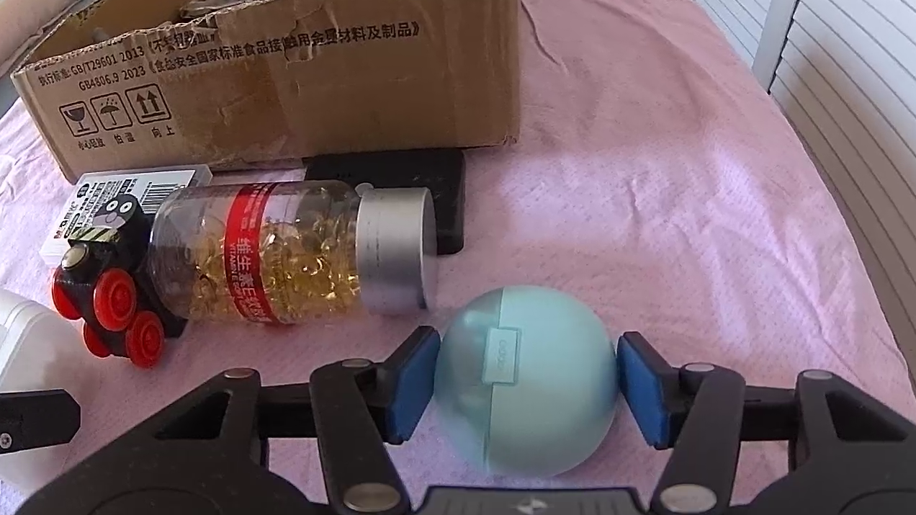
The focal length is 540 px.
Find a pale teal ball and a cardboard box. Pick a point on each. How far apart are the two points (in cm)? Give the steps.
Pale teal ball: at (527, 362), depth ≈ 11.8 cm
Cardboard box: at (411, 57), depth ≈ 18.9 cm
Difference across the image ≈ 10.1 cm
Depth difference = 18.9 − 11.8 = 7.1 cm
Total distance = √(difference across the image² + depth difference²) = √(10.1² + 7.1²) = 12.3 cm
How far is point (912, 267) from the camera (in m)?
0.363
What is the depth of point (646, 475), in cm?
13.5
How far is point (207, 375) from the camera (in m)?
0.151
